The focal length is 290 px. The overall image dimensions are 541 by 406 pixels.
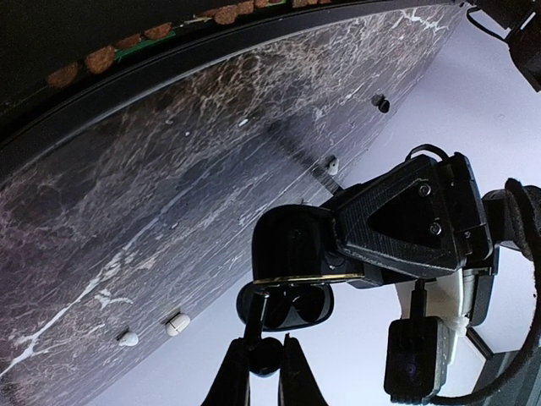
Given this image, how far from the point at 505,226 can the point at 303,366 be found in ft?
0.718

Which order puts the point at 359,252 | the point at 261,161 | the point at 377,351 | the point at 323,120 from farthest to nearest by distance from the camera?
the point at 377,351 > the point at 323,120 > the point at 261,161 > the point at 359,252

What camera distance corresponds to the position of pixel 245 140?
14.6cm

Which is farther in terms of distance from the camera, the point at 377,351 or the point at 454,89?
the point at 377,351

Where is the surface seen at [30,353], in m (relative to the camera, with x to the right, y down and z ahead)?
(-0.141, 0.091, 0.120)

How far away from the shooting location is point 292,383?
0.211 feet

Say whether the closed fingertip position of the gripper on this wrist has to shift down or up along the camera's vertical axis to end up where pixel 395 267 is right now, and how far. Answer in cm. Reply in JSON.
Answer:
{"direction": "up", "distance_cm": 2.2}

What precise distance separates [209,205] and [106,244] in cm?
7.4

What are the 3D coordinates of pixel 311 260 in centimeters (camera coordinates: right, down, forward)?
(1.7, 2.0, 10.1)

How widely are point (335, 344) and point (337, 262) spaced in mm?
762

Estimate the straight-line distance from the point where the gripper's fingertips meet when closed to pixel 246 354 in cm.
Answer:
1.8

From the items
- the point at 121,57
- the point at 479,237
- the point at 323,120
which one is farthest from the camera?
the point at 323,120

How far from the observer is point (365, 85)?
0.763 ft

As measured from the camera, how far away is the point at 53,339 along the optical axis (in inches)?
5.26

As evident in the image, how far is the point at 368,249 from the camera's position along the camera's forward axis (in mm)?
109

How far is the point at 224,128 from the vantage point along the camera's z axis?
120 mm

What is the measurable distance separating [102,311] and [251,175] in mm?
140

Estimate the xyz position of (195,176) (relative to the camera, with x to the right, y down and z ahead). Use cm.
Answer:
(-3.1, -1.3, 13.4)

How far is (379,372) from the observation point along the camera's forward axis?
0.724m

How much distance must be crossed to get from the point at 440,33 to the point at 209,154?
385mm

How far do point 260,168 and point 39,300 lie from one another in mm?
155

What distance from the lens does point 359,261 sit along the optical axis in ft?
0.379

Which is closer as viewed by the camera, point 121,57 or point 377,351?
point 121,57

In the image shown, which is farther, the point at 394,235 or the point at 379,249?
the point at 394,235

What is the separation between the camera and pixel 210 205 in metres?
0.179

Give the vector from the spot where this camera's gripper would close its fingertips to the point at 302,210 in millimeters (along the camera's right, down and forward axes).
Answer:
(14, -50, 13)

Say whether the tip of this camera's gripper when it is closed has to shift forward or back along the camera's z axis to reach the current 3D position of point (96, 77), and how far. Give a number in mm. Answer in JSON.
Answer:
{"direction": "back", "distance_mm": 34}
